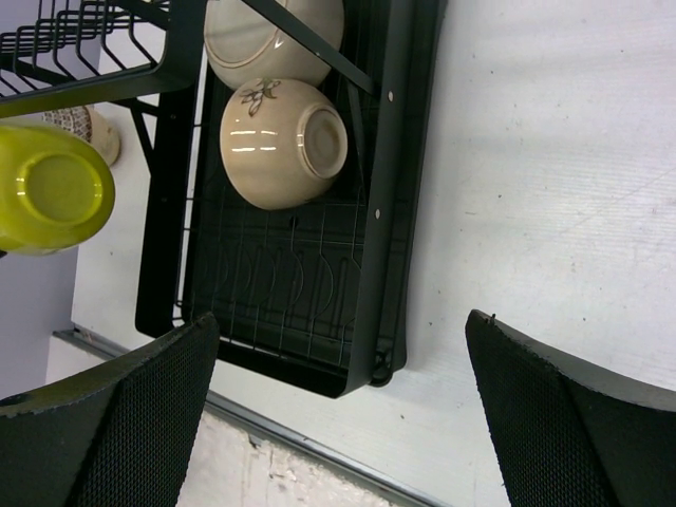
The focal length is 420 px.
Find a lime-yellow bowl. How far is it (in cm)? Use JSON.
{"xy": [57, 187], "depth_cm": 32.3}
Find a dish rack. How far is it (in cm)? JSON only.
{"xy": [303, 285], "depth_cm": 45.1}
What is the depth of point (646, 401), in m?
0.070
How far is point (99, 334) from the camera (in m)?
0.717
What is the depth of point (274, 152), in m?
0.320
